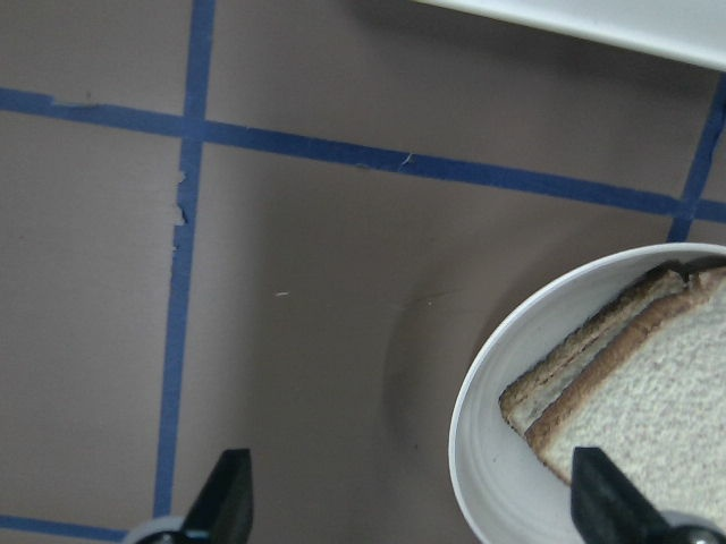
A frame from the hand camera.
Where along the depth axis is the spot at pixel 237,325, counting from the camera?
A. 271 mm
B. 164 mm
A
What's the camera depth reading for the spot at pixel 521,460?
A. 478 mm
B. 108 mm
C. 178 mm
D. 291 mm
D
closest to cam between the spot at pixel 18,59 and the spot at pixel 500,424?
A. the spot at pixel 18,59
B. the spot at pixel 500,424
A
Depth-wise, which is further back, the spot at pixel 422,470 or the spot at pixel 133,223?
A. the spot at pixel 133,223
B. the spot at pixel 422,470
B
Between the spot at pixel 500,424 and the spot at pixel 18,59, what's the distance?
A. 292 mm
B. 504 mm
A
